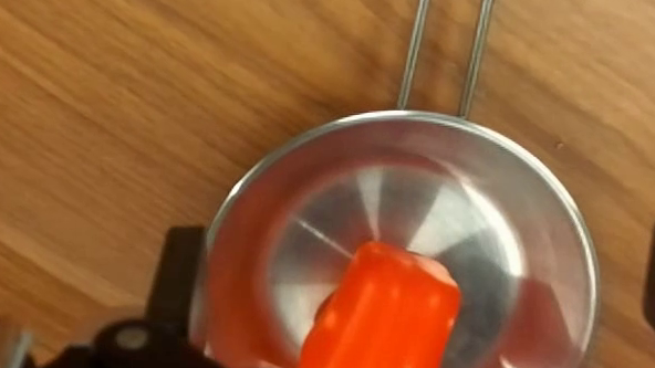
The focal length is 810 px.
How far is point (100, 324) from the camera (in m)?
0.31
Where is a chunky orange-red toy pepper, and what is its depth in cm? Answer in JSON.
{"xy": [371, 351], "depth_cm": 24.9}
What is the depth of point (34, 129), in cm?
29.2
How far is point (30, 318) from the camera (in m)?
0.31
